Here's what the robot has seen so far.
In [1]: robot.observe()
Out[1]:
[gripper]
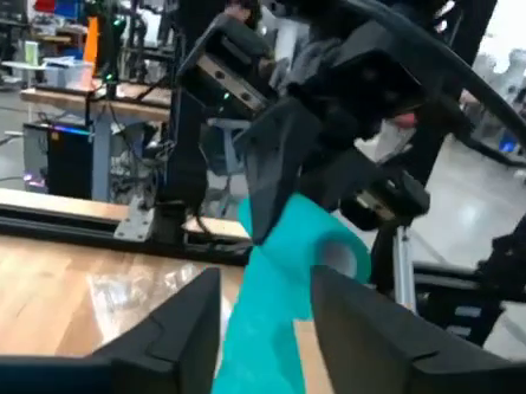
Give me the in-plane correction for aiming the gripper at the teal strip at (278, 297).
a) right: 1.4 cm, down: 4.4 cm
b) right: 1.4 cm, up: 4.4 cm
a

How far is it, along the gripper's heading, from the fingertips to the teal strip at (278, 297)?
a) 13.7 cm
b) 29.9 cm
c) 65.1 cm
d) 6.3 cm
d

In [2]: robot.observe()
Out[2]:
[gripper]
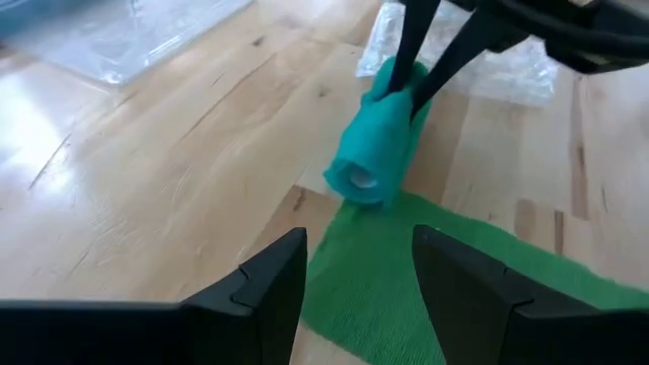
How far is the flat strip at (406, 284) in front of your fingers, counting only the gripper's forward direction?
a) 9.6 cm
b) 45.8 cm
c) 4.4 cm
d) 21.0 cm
c

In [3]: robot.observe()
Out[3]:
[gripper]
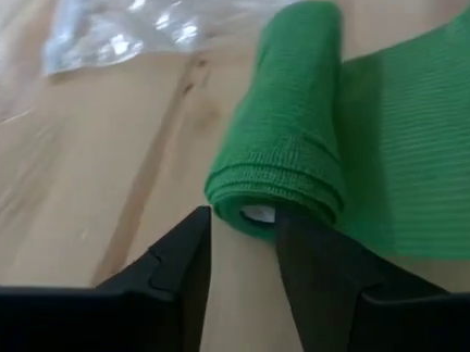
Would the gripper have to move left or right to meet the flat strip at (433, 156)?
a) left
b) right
b

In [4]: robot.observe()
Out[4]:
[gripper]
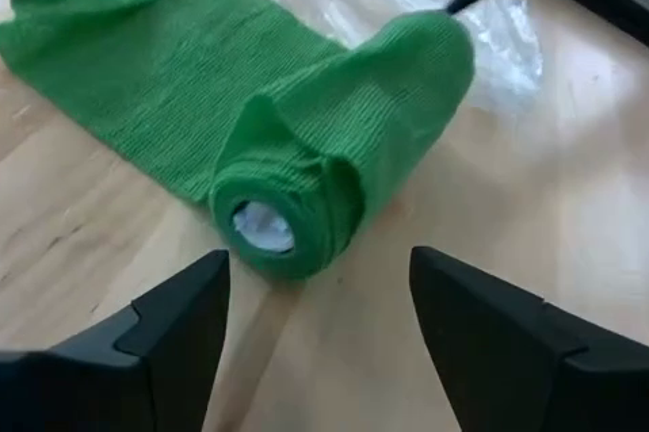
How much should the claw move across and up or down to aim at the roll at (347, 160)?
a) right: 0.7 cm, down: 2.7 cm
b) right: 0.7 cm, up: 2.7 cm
b

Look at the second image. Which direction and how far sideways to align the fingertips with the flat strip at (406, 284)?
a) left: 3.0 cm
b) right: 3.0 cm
b

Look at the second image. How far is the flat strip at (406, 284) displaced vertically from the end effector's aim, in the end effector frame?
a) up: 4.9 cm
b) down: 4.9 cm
b

